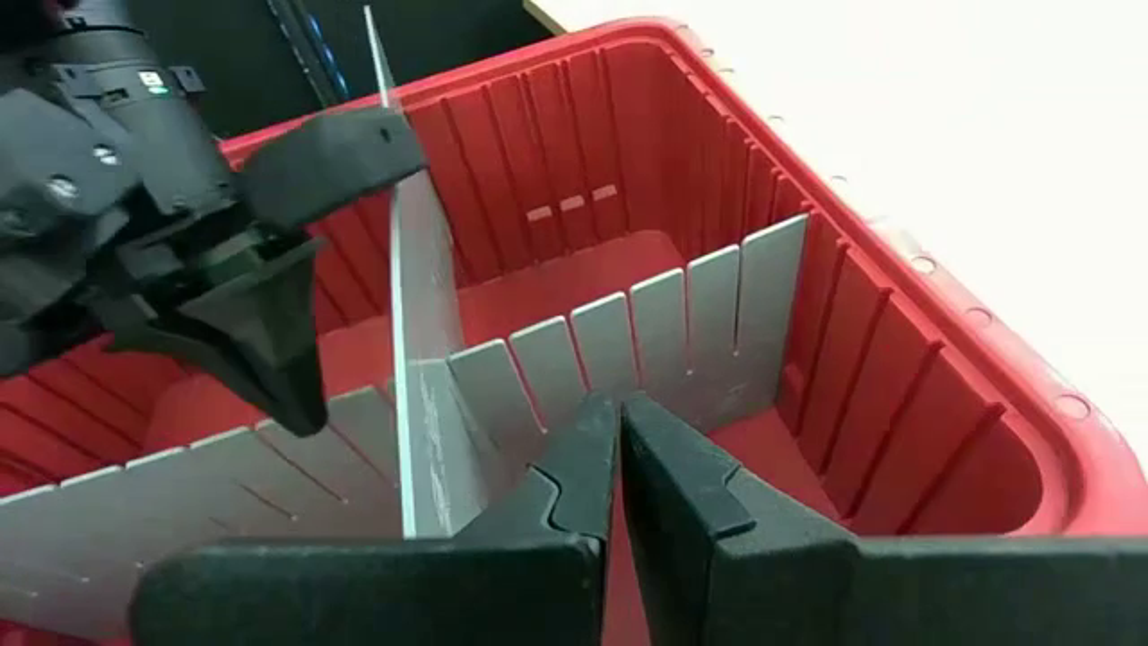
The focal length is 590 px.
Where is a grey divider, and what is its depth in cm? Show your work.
Pixel: (544, 347)
Endpoints: (529, 382), (576, 364)
Apparent size = sqrt((576 - 529)^2 + (382 - 364)^2) = 50 px
Physical size: about 2.6 cm
Depth = focal length * physical size / apparent size = 590 * 2.6 / 50 = 30.7 cm
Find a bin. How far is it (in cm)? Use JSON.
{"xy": [612, 169], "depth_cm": 51.5}
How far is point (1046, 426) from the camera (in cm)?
20.1
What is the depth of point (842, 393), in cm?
31.7
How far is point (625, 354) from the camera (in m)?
0.318
